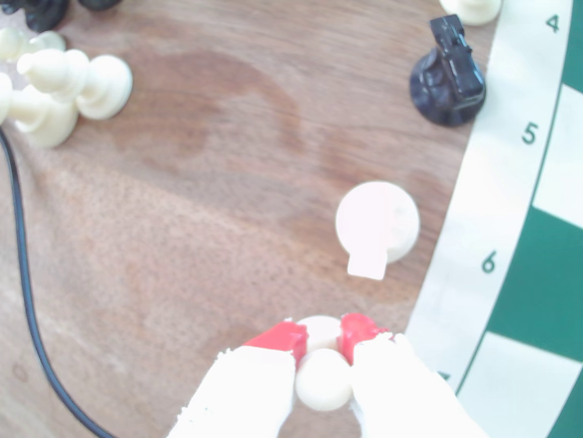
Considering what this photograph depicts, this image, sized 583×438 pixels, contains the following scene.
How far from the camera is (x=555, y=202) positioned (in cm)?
12.1

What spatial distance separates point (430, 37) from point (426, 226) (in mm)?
53

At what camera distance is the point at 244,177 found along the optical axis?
13.9 centimetres

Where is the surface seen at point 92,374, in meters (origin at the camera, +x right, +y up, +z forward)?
(-0.069, -0.053, 0.153)

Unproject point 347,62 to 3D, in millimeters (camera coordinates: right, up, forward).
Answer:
(15, 43, 131)

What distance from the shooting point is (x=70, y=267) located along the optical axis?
15.2cm

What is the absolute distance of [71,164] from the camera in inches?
5.92

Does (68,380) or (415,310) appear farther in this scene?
(68,380)

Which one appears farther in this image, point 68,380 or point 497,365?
point 68,380

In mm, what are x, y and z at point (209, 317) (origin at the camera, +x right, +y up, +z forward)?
(-24, -29, 143)

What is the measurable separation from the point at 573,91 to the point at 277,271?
0.102 metres

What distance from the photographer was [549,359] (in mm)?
123

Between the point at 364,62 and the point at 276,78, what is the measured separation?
0.025 m

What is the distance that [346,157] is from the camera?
133 mm

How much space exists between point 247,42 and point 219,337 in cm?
8.7

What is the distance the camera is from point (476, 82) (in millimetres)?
92

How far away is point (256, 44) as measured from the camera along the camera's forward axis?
5.36 inches

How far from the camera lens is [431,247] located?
130mm

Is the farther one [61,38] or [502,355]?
[61,38]

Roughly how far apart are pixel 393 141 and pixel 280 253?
0.142 feet

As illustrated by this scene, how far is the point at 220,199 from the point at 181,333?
0.042 meters
